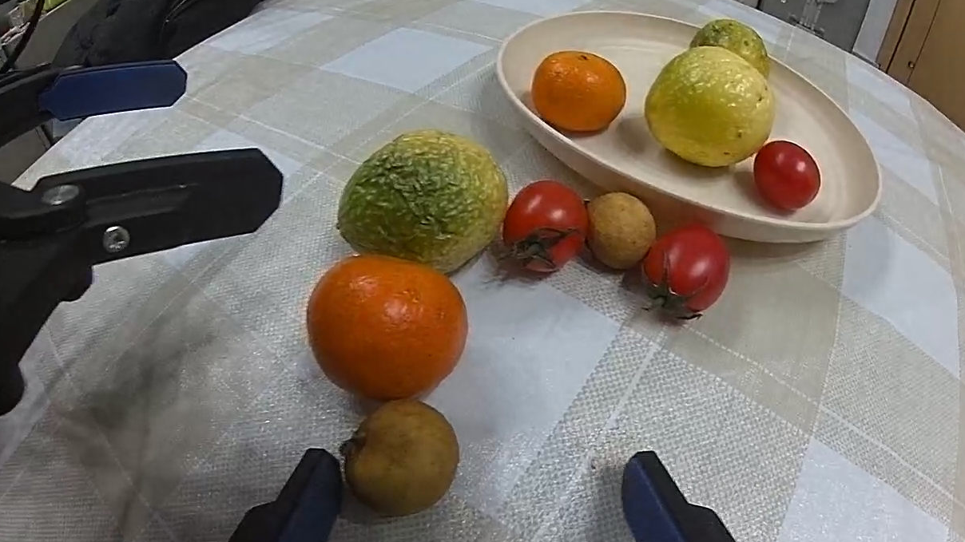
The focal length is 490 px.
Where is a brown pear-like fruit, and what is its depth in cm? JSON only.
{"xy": [400, 456], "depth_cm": 10.7}
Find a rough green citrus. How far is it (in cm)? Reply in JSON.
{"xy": [422, 202], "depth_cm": 13.3}
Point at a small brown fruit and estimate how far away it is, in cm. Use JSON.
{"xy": [621, 230], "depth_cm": 15.1}
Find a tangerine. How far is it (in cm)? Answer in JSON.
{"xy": [577, 89], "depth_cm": 18.4}
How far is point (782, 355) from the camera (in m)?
0.147
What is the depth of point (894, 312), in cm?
15.8
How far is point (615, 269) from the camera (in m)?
0.167
